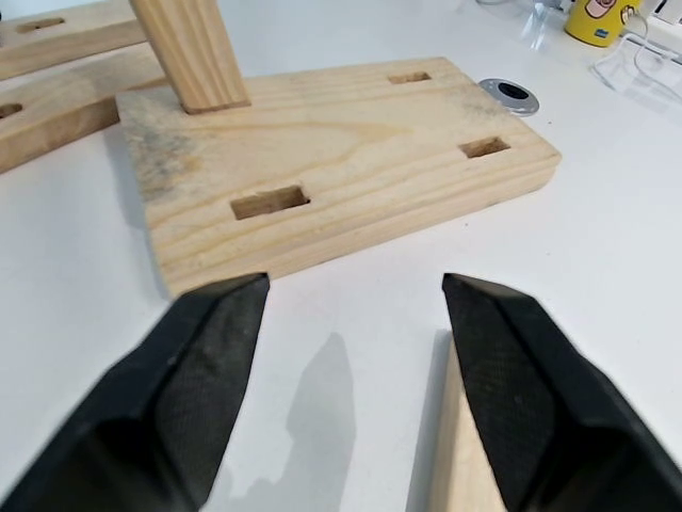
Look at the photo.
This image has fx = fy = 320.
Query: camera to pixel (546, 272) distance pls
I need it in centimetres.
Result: 18.2 centimetres
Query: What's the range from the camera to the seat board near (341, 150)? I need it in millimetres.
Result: 177 millimetres
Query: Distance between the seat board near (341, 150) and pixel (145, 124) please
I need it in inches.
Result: 4.1 inches
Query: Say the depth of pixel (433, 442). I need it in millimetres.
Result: 125 millimetres
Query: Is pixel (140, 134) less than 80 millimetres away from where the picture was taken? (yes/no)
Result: no
